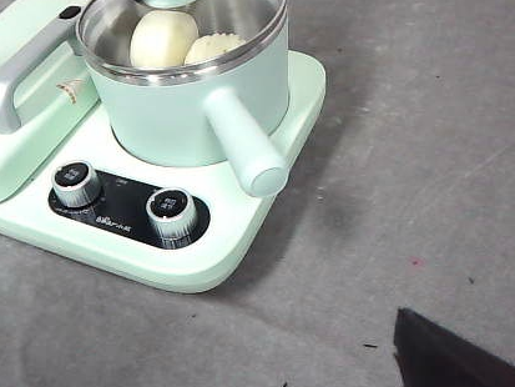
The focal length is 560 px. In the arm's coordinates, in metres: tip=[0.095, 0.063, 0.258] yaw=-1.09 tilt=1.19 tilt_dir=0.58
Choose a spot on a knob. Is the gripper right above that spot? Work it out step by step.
Knob: at (77, 184)
Spot straight below the gripper: below the image
Gap right in the image ≈ -0.119 m
Gap up in the image ≈ 0.237 m
Image right, in the arm's axes = (cos(yaw), sin(yaw)) = (cos(-1.09), sin(-1.09)) = (0.462, -0.887)
Image up, in the arm's axes = (-sin(yaw), cos(yaw)) = (0.887, 0.462)
Move = gap right × image right + gap up × image up = -0.119 × (0.462, -0.887) + 0.237 × (0.887, 0.462) = (0.155, 0.215) m
New position = tip + move = (0.095, 0.063) + (0.155, 0.215) = (0.250, 0.278) m
Distance to move = √(0.155² + 0.215²) = 0.265 m
Lined up (within 0.02 m)? 0.265 ≥ 0.02, so no
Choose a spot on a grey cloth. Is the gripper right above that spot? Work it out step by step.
Grey cloth: at (427, 201)
Spot straight below the gripper: below the image
Gap right in the image ≈ 0.136 m
Gap up in the image ≈ 0.245 m
Image right, in the arm's axes = (cos(yaw), sin(yaw)) = (cos(-1.09), sin(-1.09)) = (0.462, -0.887)
Image up, in the arm's axes = (-sin(yaw), cos(yaw)) = (0.887, 0.462)
Move = gap right × image right + gap up × image up = 0.136 × (0.462, -0.887) + 0.245 × (0.887, 0.462) = (0.280, -0.007) m
New position = tip + move = (0.095, 0.063) + (0.280, -0.007) = (0.375, 0.056) m
Distance to move = √(0.280² + (-0.007)²) = 0.280 m
Lined up (within 0.02 m)? 0.280 ≥ 0.02, so no
